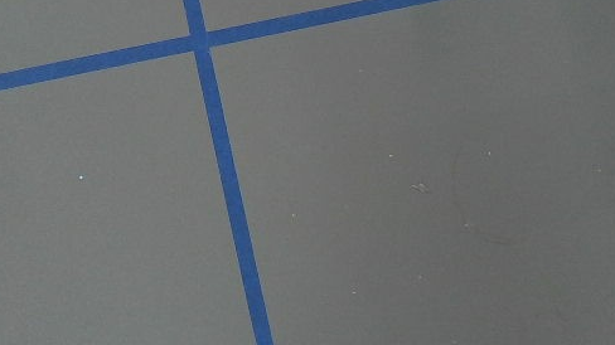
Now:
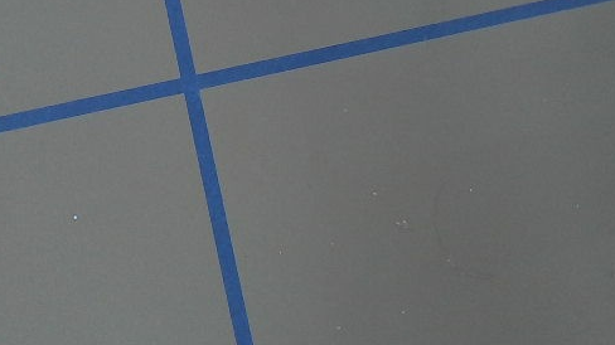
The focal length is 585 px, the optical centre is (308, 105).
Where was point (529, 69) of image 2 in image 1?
[550, 30]
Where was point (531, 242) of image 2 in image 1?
[550, 207]
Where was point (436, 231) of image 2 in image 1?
[454, 194]
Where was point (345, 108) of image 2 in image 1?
[361, 68]
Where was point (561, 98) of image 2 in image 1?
[582, 60]
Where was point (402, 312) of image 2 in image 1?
[418, 278]
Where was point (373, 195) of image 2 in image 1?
[389, 158]
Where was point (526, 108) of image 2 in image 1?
[546, 70]
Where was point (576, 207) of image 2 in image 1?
[597, 171]
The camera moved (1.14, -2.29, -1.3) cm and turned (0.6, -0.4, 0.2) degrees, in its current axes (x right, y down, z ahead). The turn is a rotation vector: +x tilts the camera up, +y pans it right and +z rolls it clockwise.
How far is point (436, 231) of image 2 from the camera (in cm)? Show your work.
Same point in image 1: (454, 194)
Lens distortion: small
With the camera's turn undone = (454, 194) rotated by (-0.6, 0.4, -0.2) degrees = (459, 200)
Parallax in y = 200 - 231 = -31 px
Pixels from centre = 200 - 105 = 95 px
Depth = (focal length * move down - pixels from centre * move ahead) / parallax = (585 * (-2.29) - 95 * (-1.3)) / (-31) = (-1339.65 - (-123.5)) / (-31) = -1216.15 / (-31) = 39.2 cm
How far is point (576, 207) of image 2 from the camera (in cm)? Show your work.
Same point in image 1: (597, 171)
Lens distortion: small
With the camera's turn undone = (597, 171) rotated by (-0.6, 0.4, -0.2) degrees = (603, 176)
Parallax in y = 176 - 207 = -31 px
Pixels from centre = 176 - 105 = 71 px
Depth = (focal length * move down - pixels from centre * move ahead) / parallax = (585 * (-2.29) - 71 * (-1.3)) / (-31) = (-1339.65 - (-92.3)) / (-31) = -1247.35 / (-31) = 40.2 cm
